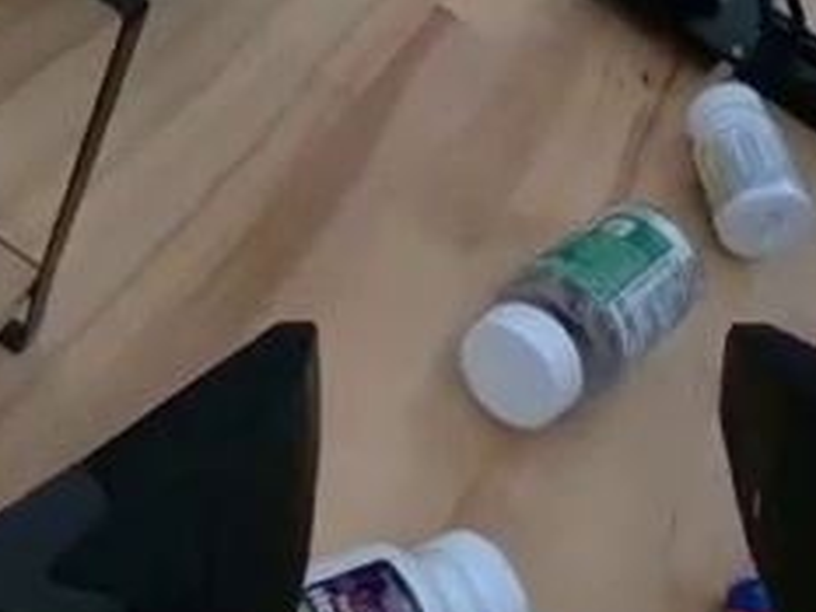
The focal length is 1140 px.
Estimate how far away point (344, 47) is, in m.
0.60
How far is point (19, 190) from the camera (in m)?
0.46
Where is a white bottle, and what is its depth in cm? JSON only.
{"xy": [747, 169], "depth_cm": 60.6}
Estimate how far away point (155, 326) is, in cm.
45.0
